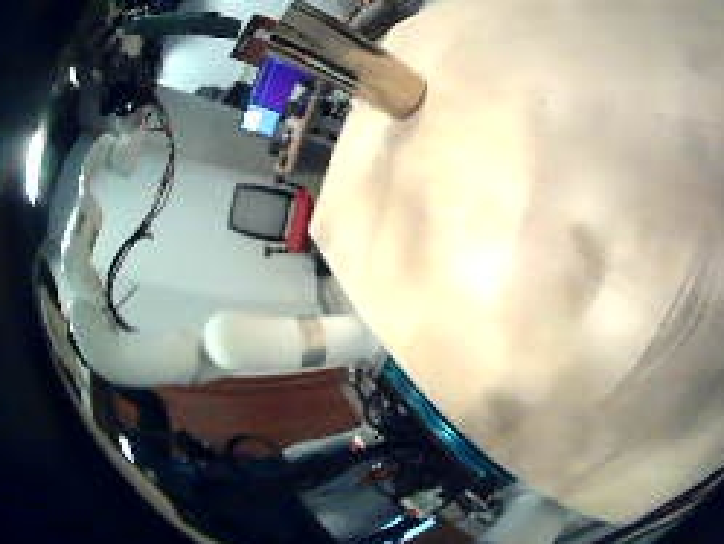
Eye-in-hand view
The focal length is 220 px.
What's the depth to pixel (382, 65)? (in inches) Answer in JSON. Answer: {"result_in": 9.5}
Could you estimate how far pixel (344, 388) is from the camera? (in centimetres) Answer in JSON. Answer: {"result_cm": 176.6}
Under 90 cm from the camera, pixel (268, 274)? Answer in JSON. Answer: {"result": false}
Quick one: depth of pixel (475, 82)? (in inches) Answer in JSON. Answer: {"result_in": 8.1}
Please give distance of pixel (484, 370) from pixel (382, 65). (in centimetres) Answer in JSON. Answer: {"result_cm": 45.2}
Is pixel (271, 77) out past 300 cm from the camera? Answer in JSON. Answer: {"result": false}
